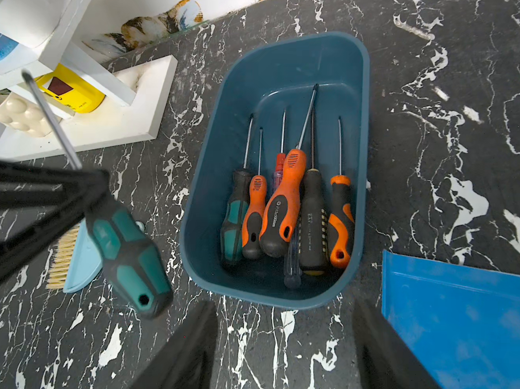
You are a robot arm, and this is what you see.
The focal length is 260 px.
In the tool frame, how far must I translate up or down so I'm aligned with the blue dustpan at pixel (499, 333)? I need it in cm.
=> 9.7 centimeters down
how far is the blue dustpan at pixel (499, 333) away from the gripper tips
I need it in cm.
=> 18.8 centimeters
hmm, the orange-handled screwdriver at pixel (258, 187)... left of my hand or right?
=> left
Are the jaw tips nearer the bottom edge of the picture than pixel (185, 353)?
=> no
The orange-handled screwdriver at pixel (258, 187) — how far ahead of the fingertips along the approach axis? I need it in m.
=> 0.179 meters
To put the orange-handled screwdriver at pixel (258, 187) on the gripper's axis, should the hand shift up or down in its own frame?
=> down
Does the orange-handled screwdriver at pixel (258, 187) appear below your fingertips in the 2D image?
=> no
